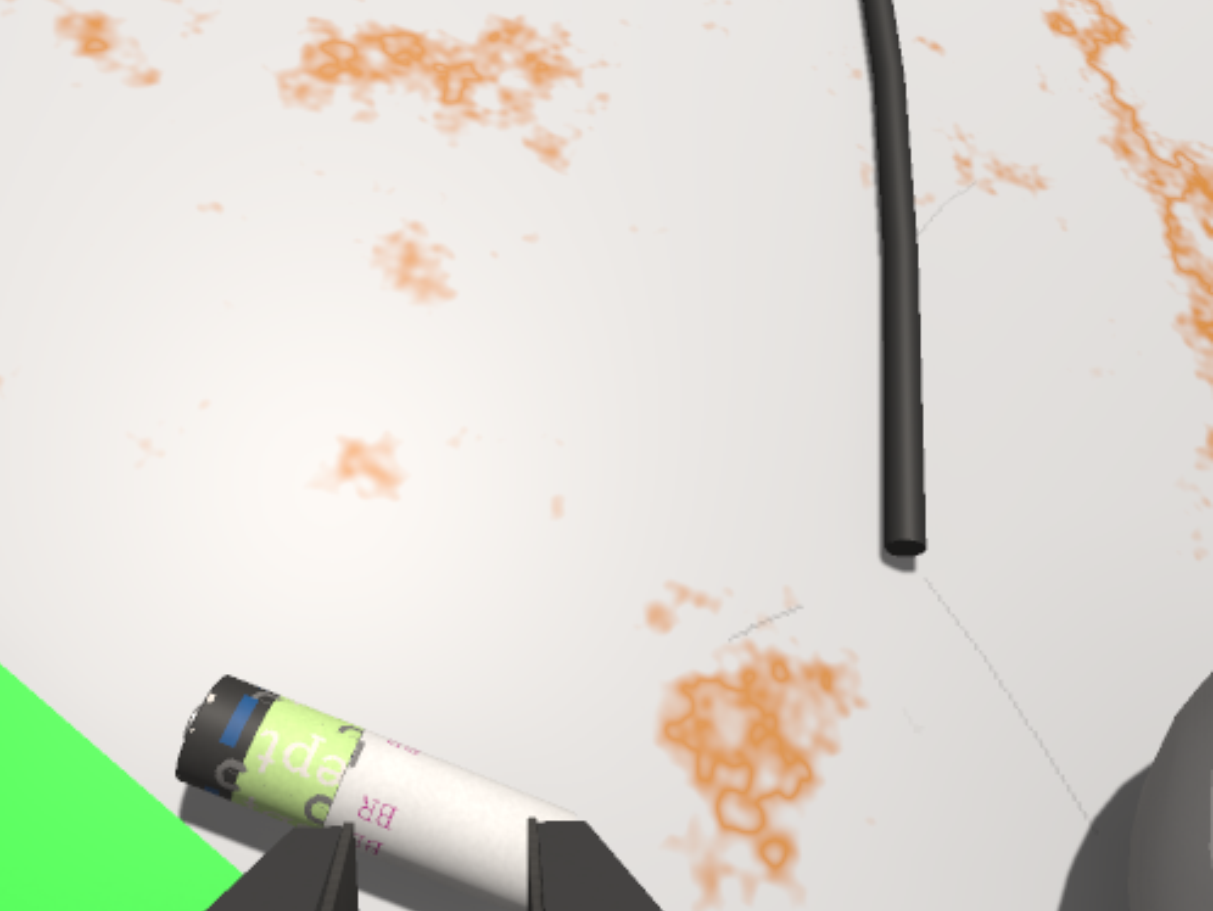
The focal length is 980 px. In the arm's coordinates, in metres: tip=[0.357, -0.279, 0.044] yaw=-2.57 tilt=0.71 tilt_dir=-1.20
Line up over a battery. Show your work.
Battery: at (364, 787)
Where the gripper would land, going straight down: (423, 888)
Offset right in the image ≈ -0.010 m
Offset up in the image ≈ 0.011 m
Image right, in the arm's axes = (cos(yaw), sin(yaw)) = (cos(-2.57), sin(-2.57)) = (-0.841, -0.541)
Image up, in the arm's axes = (-sin(yaw), cos(yaw)) = (0.541, -0.841)
Move = offset right · image right + offset up · image up = -0.010 · (-0.841, -0.541) + 0.011 · (0.541, -0.841) = (0.014, -0.004) m
Target = tip + move = (0.357, -0.279) + (0.014, -0.004) = (0.371, -0.283) m
Length of the move = √(0.014² + (-0.004)²) = 0.015 m
Lined up to begin with (within 0.02 m)? 0.015 < 0.02, so yes
